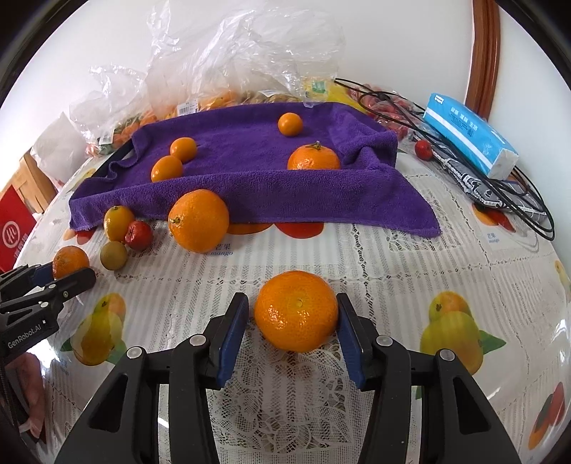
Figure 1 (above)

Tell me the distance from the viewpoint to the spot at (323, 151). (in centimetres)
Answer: 16.0 cm.
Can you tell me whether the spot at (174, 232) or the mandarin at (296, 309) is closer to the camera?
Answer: The mandarin at (296, 309).
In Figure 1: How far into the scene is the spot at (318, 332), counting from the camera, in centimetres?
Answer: 9.2 cm.
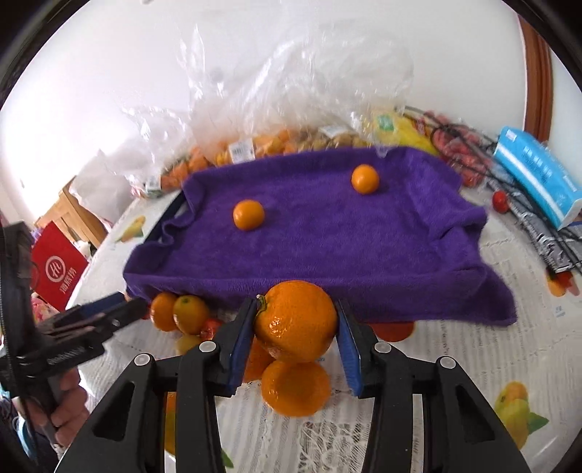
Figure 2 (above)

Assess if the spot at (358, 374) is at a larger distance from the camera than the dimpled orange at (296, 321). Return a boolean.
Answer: False
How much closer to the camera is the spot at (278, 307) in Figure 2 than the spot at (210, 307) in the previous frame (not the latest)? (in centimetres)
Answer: 2.8 cm.
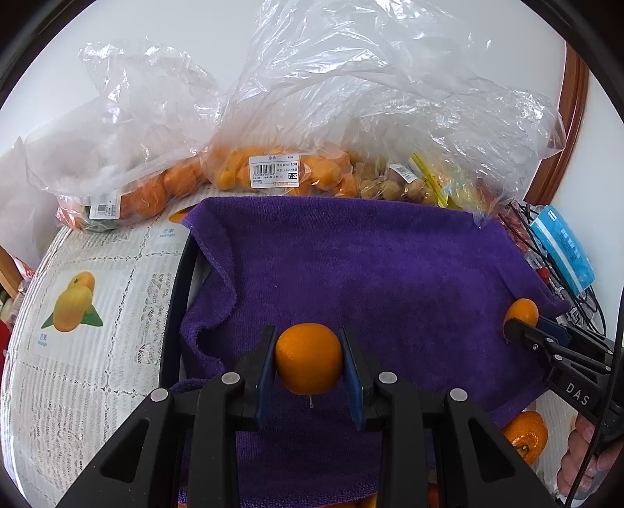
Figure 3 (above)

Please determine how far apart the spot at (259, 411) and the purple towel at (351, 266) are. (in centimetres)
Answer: 14.8 cm.
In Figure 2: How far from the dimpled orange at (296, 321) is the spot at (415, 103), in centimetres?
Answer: 46.6 cm.
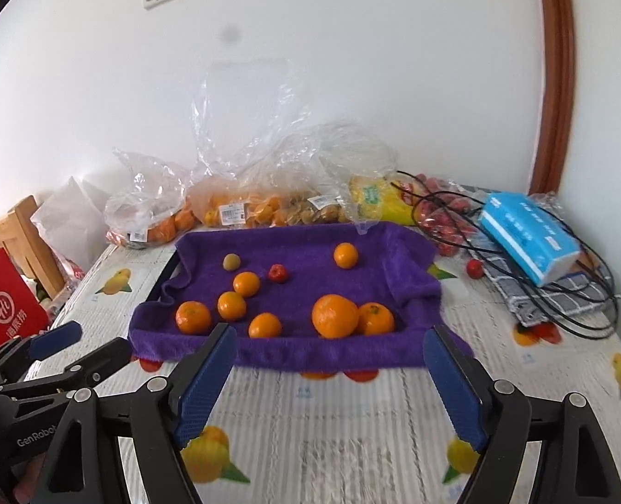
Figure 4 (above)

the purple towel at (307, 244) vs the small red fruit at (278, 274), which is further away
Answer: The purple towel.
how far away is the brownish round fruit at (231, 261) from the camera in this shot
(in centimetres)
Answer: 39.6 cm.
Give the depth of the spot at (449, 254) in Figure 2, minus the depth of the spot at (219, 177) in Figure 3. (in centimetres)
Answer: -9.4 cm.
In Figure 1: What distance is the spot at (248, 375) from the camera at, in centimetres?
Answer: 9.8 cm.
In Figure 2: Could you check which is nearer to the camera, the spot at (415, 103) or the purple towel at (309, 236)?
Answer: The purple towel at (309, 236).
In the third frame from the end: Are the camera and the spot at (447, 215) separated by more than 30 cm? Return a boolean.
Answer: False
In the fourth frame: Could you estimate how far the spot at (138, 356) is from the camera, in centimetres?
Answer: 28.4 cm.
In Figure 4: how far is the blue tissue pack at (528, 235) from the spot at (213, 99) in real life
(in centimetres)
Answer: 46.8 cm.
